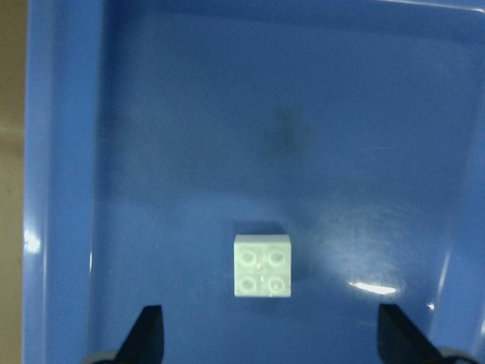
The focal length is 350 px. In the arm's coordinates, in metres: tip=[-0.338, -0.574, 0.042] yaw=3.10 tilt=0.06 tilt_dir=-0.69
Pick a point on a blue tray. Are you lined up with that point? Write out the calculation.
Blue tray: at (201, 123)
Where the gripper would land: (270, 282)
Gap right in the image ≈ -0.038 m
Gap up in the image ≈ 0.090 m
Image right, in the arm's axes = (cos(yaw), sin(yaw)) = (cos(3.10), sin(3.10)) = (-0.999, 0.042)
Image up, in the arm's axes = (-sin(yaw), cos(yaw)) = (-0.042, -0.999)
Move = gap right × image right + gap up × image up = -0.038 × (-0.999, 0.042) + 0.090 × (-0.042, -0.999) = (0.034, -0.092) m
Goal = tip + move = (-0.338, -0.574) + (0.034, -0.092) = (-0.304, -0.666) m
Distance to move = √(0.034² + (-0.092)²) = 0.098 m
Lined up (within 0.02 m)? 0.098 ≥ 0.02, so no
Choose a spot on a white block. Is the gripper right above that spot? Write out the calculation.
White block: at (261, 255)
Where the gripper would land: (270, 282)
Gap right in the image ≈ -0.005 m
Gap up in the image ≈ 0.015 m
Image right, in the arm's axes = (cos(yaw), sin(yaw)) = (cos(3.10), sin(3.10)) = (-0.999, 0.042)
Image up, in the arm's axes = (-sin(yaw), cos(yaw)) = (-0.042, -0.999)
Move = gap right × image right + gap up × image up = -0.005 × (-0.999, 0.042) + 0.015 × (-0.042, -0.999) = (0.004, -0.015) m
Goal = tip + move = (-0.338, -0.574) + (0.004, -0.015) = (-0.334, -0.589) m
Distance to move = √(0.004² + (-0.015)²) = 0.016 m
Lined up (within 0.02 m)? 0.016 < 0.02, so yes
